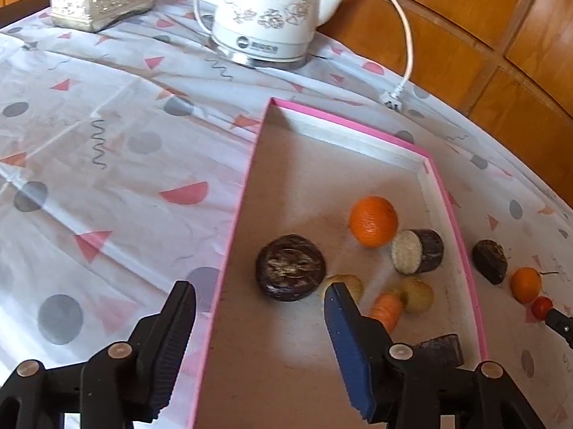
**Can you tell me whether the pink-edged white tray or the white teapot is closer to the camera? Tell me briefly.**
The nearer one is the pink-edged white tray.

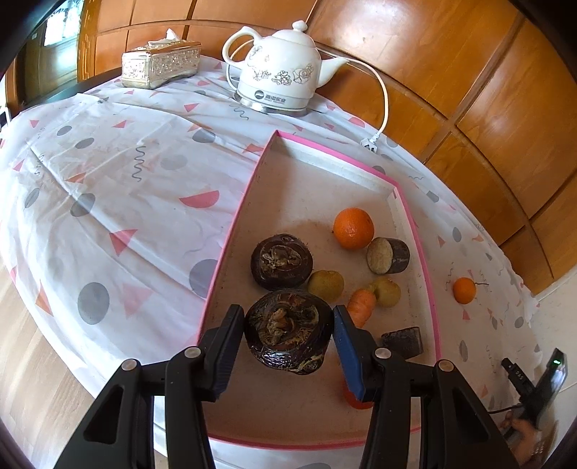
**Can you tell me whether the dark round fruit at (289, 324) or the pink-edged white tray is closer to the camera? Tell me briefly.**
The nearer one is the dark round fruit.

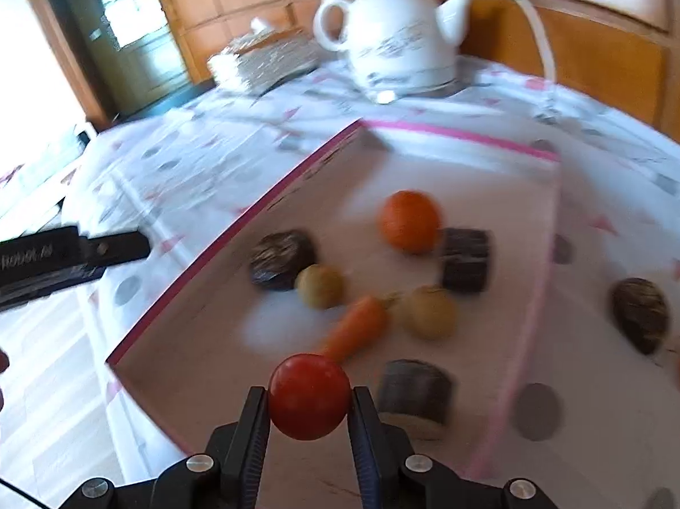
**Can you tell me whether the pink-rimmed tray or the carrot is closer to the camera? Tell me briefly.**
The nearer one is the carrot.

